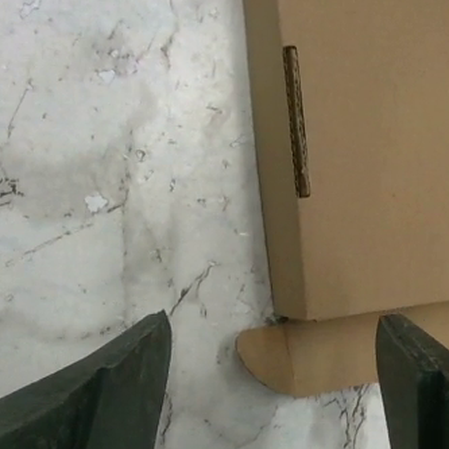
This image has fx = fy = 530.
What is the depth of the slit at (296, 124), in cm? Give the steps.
Actual size ≈ 4.9 cm
Edge pixels: (289, 46), (303, 197)
Size in the image = √((303 − 289)² + (197 − 46)²) = 152 px
Depth = focal length × actual size / size in the image = 530 × 4.9 / 152 = 17.1 cm
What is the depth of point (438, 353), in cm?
11.0
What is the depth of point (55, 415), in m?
0.08
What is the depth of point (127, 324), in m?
0.18
